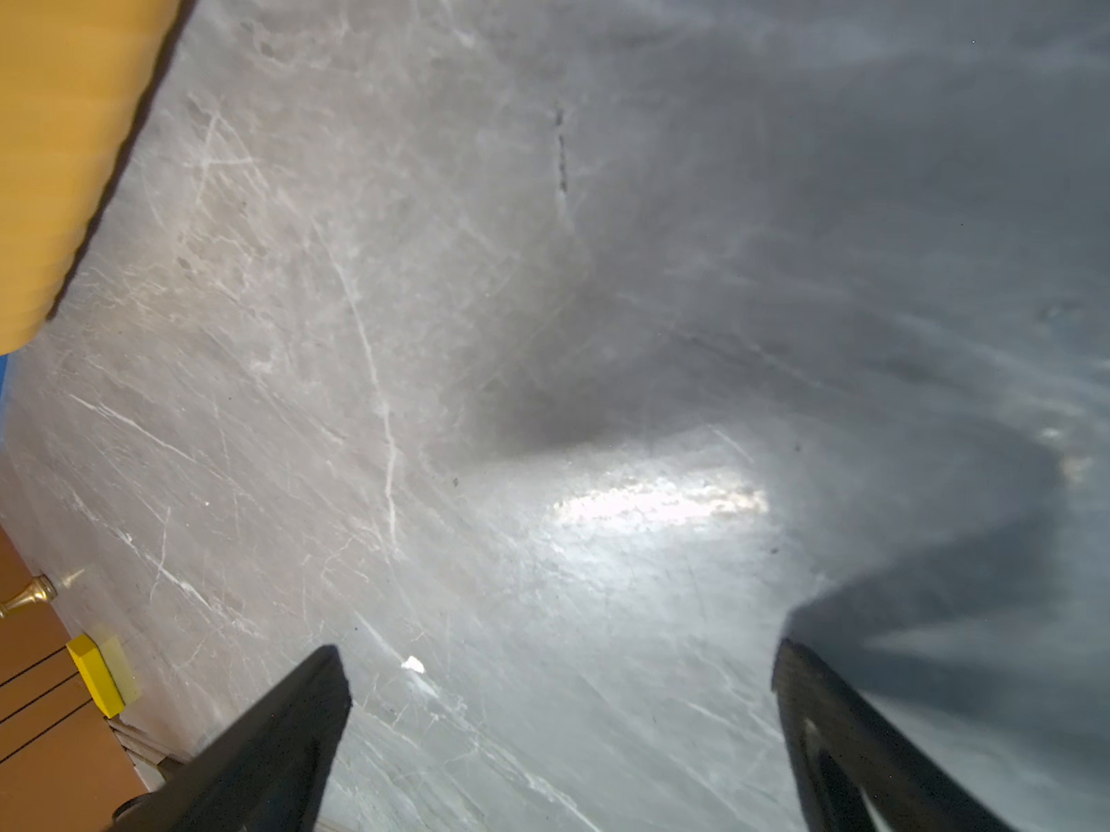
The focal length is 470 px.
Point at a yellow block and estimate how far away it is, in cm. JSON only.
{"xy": [97, 677], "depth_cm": 48.2}
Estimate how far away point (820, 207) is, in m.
0.072
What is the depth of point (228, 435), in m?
0.189
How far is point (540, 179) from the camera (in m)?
0.091
